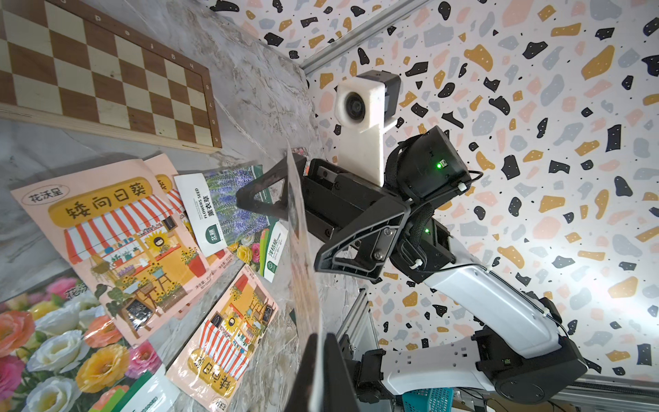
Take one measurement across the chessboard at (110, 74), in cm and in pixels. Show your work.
True size ≈ 12.6 cm
Endpoints: (100, 134), (119, 22)
Size in pixels = √((119 − 100)² + (134 − 22)²) = 114 px
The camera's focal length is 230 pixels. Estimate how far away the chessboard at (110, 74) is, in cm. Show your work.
Depth = focal length × true size ÷ size in pixels = 230 × 12.6 ÷ 114 = 25.4 cm
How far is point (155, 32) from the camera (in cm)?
32.9
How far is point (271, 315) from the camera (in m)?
0.42
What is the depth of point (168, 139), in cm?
29.1
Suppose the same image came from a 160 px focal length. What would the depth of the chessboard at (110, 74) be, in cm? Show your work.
Depth = focal length × true size ÷ size in pixels = 160 × 12.6 ÷ 114 = 17.7 cm
